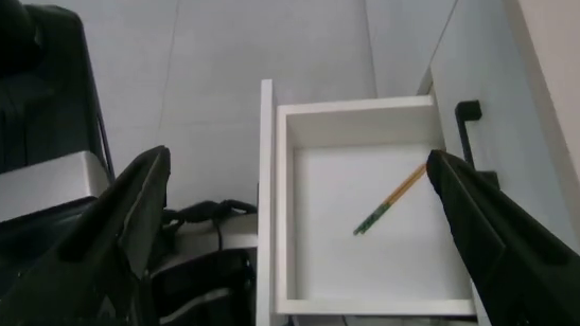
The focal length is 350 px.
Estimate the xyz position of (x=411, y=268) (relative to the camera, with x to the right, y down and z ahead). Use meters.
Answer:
(0.209, 0.182, 0.605)

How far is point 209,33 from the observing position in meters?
1.35

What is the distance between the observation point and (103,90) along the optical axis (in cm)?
134.4

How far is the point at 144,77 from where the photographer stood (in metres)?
1.34

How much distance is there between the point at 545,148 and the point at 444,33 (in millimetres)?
212

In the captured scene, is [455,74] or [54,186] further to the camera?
[455,74]

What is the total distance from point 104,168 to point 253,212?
0.58 meters

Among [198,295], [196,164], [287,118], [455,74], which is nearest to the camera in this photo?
[455,74]

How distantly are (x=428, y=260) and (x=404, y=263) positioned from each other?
0.04 m

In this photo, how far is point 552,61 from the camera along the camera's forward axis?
0.890 feet

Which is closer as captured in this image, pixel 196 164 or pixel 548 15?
pixel 548 15

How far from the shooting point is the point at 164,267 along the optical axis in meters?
0.85

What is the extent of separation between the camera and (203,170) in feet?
3.79

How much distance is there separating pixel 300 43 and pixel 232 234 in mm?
739

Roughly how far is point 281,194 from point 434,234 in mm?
290

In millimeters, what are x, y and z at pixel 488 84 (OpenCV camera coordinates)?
(181, -73, 326)

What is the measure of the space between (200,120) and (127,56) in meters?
0.47

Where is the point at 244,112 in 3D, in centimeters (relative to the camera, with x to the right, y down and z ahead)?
(-16.1, -17.5, 120.2)

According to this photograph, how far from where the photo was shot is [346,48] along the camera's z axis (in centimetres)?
121.5

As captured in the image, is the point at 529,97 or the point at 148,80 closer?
the point at 529,97

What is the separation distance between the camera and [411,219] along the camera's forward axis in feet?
2.08

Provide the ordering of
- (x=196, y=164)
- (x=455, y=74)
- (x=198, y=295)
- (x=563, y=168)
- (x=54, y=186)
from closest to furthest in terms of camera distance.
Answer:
(x=563, y=168) → (x=54, y=186) → (x=455, y=74) → (x=198, y=295) → (x=196, y=164)

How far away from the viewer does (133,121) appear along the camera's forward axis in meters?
1.27
